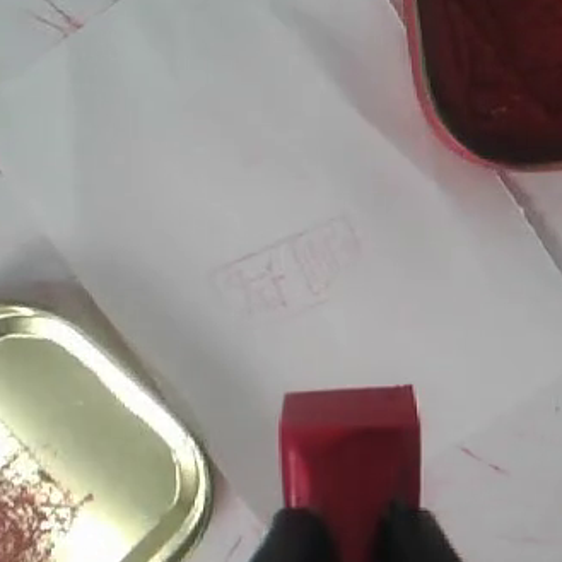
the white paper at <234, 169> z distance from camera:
9 inches
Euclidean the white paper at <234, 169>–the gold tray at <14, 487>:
4 inches
